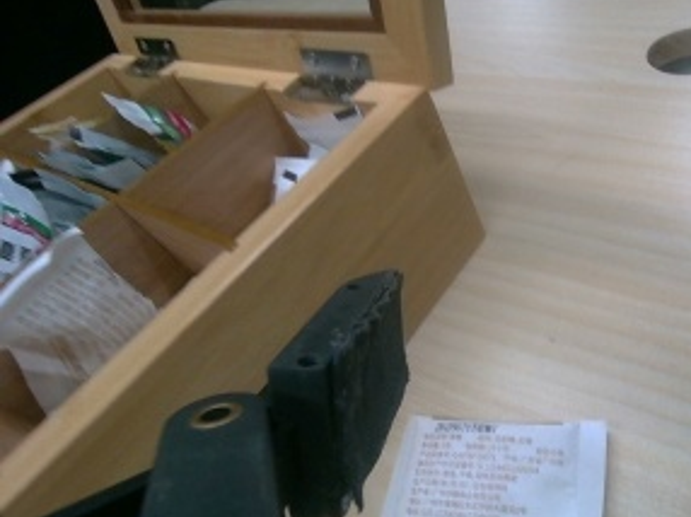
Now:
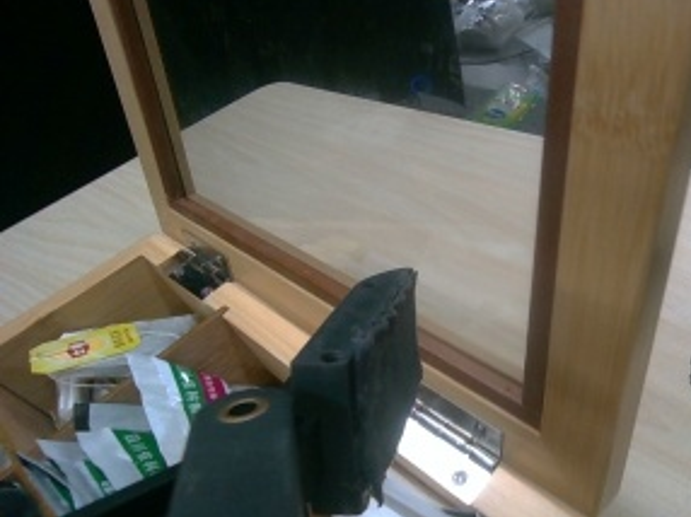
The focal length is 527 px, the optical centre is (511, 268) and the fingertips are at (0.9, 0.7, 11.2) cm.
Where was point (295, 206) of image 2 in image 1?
out of view
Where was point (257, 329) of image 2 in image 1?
[201, 74]
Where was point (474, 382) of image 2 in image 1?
[343, 23]
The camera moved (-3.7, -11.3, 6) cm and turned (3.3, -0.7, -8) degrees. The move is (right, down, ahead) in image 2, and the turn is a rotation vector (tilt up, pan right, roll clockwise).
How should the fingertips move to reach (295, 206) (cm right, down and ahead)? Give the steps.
Match in image 1: out of view, so can't triangulate
Depth by eye ≈ 18.0 cm
Right of the camera = (x - centre x) · depth / focal length = (295 - 511) · 18.0 / 527 = -7.4 cm
Down from the camera = (y - centre y) · depth / focal length = (206 - 268) · 18.0 / 527 = -2.1 cm
From the fingertips = (right, down, depth) - fingertips = (-7.4, -2.1, 18.0) - (0.9, 0.7, 11.2) = (-8.3, -2.8, 6.8) cm
Between the fingers? no
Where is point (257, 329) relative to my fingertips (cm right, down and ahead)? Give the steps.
Match in image 1: (201, 74)
Lens distortion: small
Corrected for the turn = (201, 74) rotated by (-3.3, 0.7, 8) degrees = (243, 70)
Shift in y = 70 - 329 = -259 px
Pixels from centre = 70 - 268 = -198 px
Depth = (focal length · move down - pixels from centre · move ahead) / shift = (527 · (-11.3) - (-198) · 6) / (-259) = (-5955.1 - (-1188)) / (-259) = -4767.1 / (-259) = 18.4 cm
Right of the camera = (x - centre x) · depth / focal length = (257 - 511) · 18.4 / 527 = -8.9 cm
Down from the camera = (y - centre y) · depth / focal length = (329 - 268) · 18.4 / 527 = 2.1 cm
From the fingertips = (right, down, depth) - fingertips = (-8.9, 2.1, 18.4) - (0.9, 0.7, 11.2) = (-9.8, 1.4, 7.2) cm
Between the fingers? no
